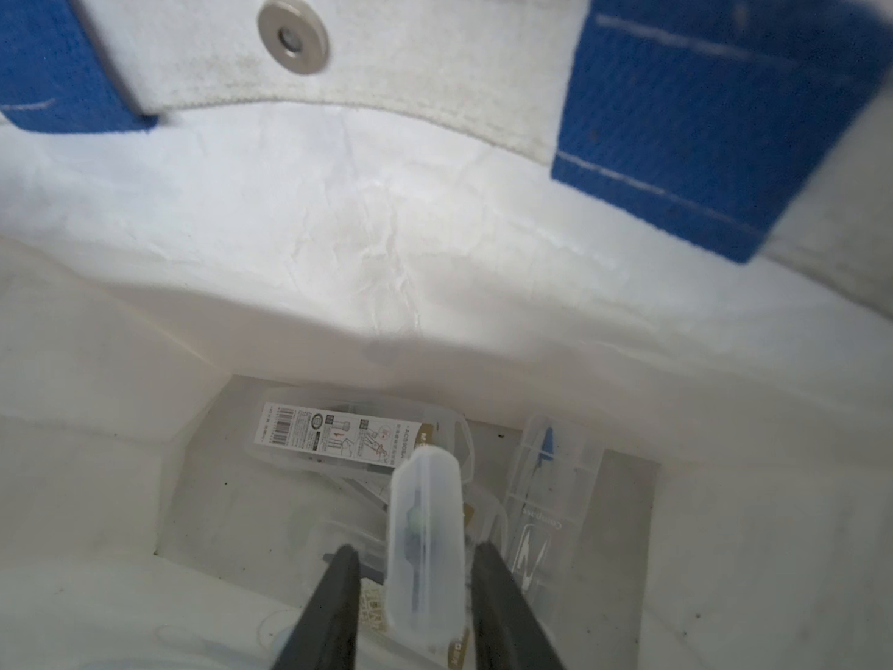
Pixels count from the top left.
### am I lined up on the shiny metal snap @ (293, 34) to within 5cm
no

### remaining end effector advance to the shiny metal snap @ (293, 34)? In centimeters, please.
4cm more.

